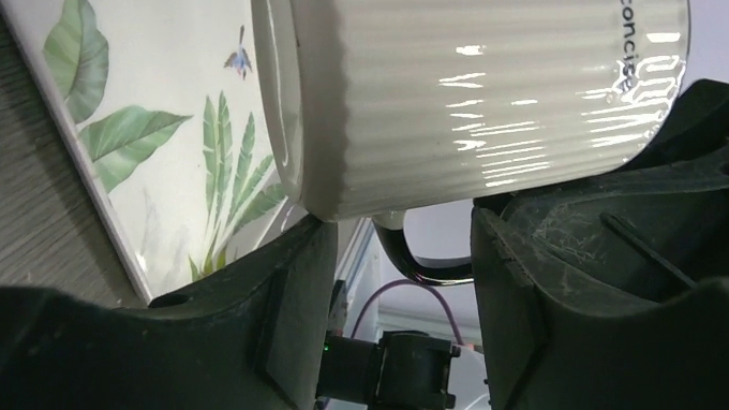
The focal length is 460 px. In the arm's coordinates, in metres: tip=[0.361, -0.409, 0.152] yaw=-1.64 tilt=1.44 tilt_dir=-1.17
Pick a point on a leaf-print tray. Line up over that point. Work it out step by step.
Leaf-print tray: at (130, 28)
Where the gripper would land: (50, 183)
Gap right in the picture ≈ 0.047 m
Gap up in the picture ≈ 0.048 m
Picture right, in the arm's axes = (cos(yaw), sin(yaw)) = (cos(-1.64), sin(-1.64)) = (-0.069, -0.998)
Picture up, in the arm's axes = (-sin(yaw), cos(yaw)) = (0.998, -0.069)
Move = gap right × picture right + gap up × picture up = 0.047 × (-0.069, -0.998) + 0.048 × (0.998, -0.069) = (0.045, -0.050) m
New position = tip + move = (0.361, -0.409) + (0.045, -0.050) = (0.406, -0.459) m
Distance to move = √(0.045² + (-0.050)²) = 0.067 m
Lined up before the move (within 0.02 m)? 0.067 ≥ 0.02, so no
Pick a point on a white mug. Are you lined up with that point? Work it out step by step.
White mug: at (474, 18)
Where the gripper would land: (50, 183)
Gap right in the picture ≈ -0.030 m, ignoring height (the point only appears right of the landing spot because of the viewpoint)
Gap up in the picture ≈ 0.063 m
Picture right, in the arm's axes = (cos(yaw), sin(yaw)) = (cos(-1.64), sin(-1.64)) = (-0.069, -0.998)
Picture up, in the arm's axes = (-sin(yaw), cos(yaw)) = (0.998, -0.069)
Move = gap right × picture right + gap up × picture up = -0.030 × (-0.069, -0.998) + 0.063 × (0.998, -0.069) = (0.065, 0.026) m
New position = tip + move = (0.361, -0.409) + (0.065, 0.026) = (0.426, -0.383) m
Distance to move = √(0.065² + 0.026²) = 0.070 m
Lined up (within 0.02 m)? 0.070 ≥ 0.02, so no
